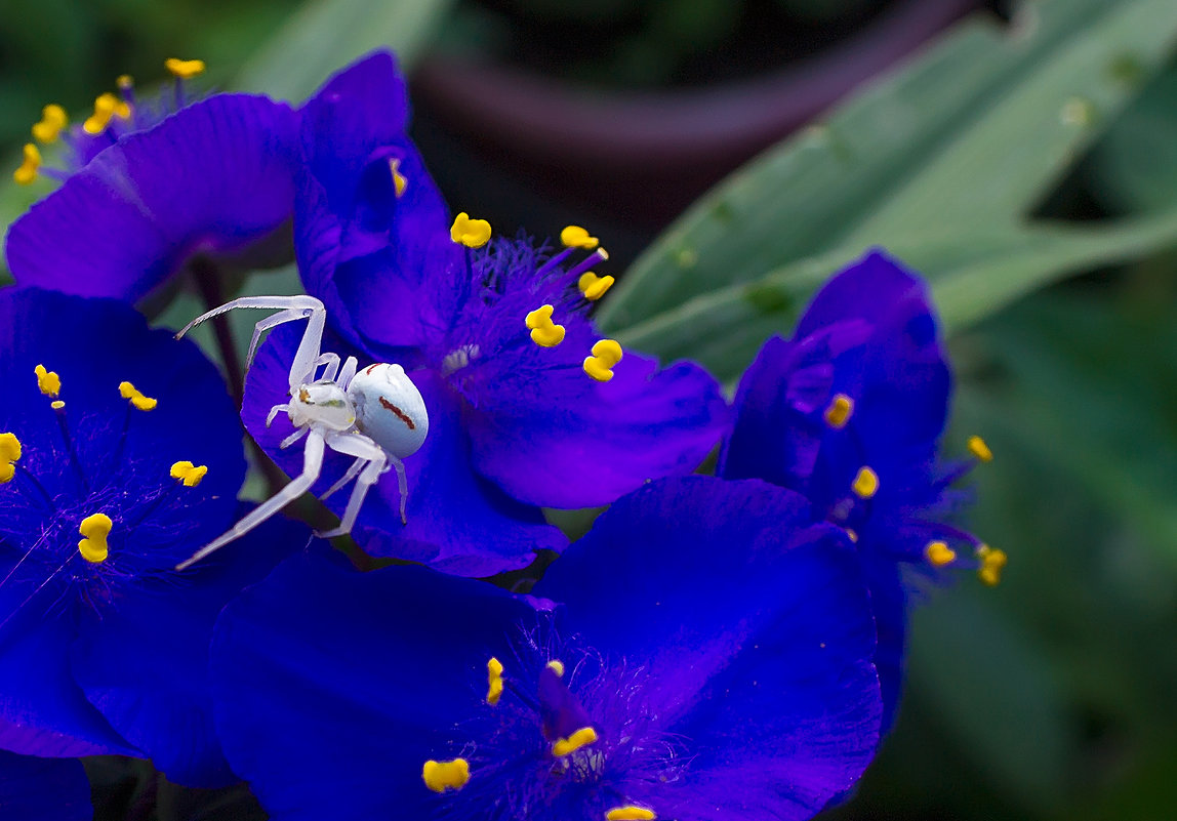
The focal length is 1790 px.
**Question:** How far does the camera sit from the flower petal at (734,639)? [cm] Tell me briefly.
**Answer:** Looks like 11.0cm.

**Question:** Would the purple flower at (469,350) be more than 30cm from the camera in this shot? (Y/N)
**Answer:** N

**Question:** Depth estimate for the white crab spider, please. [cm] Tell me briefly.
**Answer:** About 11.1cm.

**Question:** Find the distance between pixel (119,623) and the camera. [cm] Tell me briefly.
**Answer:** Approximately 11.2cm.

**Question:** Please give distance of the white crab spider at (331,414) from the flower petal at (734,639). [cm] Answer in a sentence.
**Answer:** That's roughly 2.9cm.

